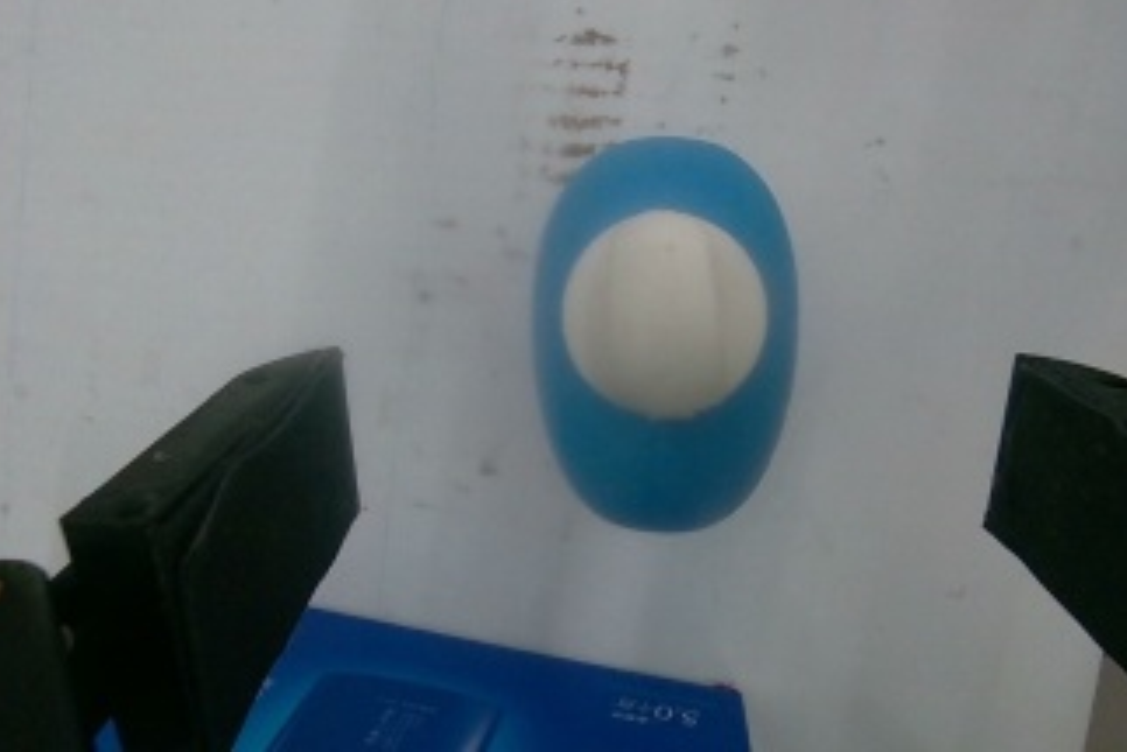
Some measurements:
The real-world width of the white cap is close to 32 mm.
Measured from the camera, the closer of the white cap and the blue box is the white cap.
